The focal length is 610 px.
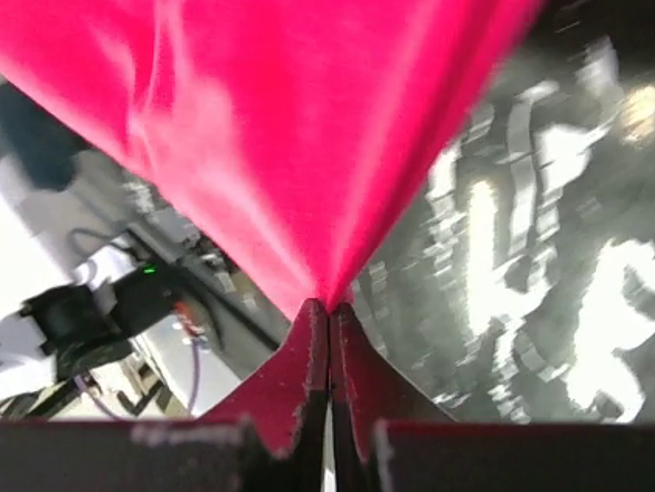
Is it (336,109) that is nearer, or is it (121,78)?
(336,109)

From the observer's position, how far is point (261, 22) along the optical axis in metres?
0.167

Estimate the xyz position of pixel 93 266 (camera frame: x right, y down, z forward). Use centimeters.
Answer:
(-25.2, 2.2, 65.9)

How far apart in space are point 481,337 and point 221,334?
39.7 cm

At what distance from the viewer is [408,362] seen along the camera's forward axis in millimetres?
334

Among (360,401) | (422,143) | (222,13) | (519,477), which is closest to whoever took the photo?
(519,477)

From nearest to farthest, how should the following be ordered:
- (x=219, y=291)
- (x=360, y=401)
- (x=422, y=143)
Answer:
(x=360, y=401), (x=422, y=143), (x=219, y=291)

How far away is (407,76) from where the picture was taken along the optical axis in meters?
0.146

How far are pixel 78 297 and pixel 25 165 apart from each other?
150 mm

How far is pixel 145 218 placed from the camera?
2.059 feet

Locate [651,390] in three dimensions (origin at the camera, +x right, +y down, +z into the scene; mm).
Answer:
(109, 49, 203)

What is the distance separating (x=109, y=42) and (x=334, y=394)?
0.156m

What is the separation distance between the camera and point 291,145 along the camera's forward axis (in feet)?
0.519

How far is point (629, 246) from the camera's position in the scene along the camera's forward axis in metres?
0.180

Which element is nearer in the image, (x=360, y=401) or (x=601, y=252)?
(x=360, y=401)

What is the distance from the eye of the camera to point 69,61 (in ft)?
0.666

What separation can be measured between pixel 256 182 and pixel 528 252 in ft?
0.355

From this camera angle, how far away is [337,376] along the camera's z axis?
0.097m

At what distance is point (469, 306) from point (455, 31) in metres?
0.145

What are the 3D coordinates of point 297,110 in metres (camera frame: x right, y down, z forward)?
(-0.008, -0.036, 0.160)

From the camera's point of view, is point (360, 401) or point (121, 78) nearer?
point (360, 401)

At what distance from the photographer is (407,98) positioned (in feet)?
0.478

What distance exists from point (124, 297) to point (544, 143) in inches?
20.80
